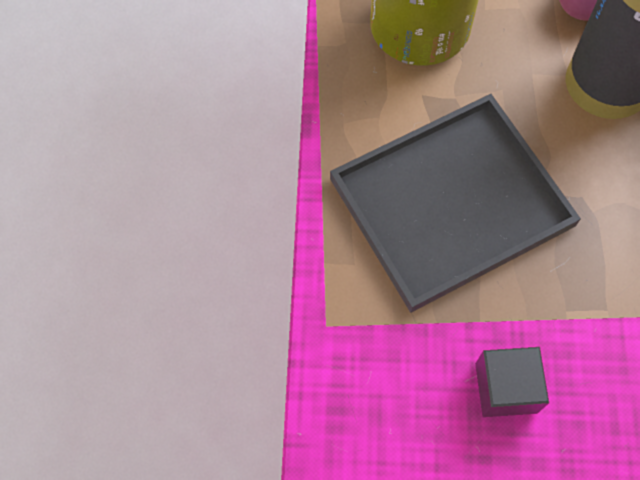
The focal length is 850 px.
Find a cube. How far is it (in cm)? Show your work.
Location: (511, 382)
Opposite edges: (478, 384), (544, 378)
Apparent size = sqrt((544 - 478)^2 + (384 - 378)^2) = 66 px
Real size ≈ 3.6 cm
Depth = focal length * real size / apparent size = 850 * 3.6 / 66 = 46.4 cm
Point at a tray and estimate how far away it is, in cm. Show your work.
Location: (452, 201)
Opposite edges: (369, 242), (535, 155)
Apparent size = sqrt((535 - 369)^2 + (242 - 155)^2) = 187 px
Real size ≈ 11.6 cm
Depth = focal length * real size / apparent size = 850 * 11.6 / 187 = 52.7 cm
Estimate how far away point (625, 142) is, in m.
0.53
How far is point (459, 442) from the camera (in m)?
0.46
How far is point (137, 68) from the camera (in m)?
1.38
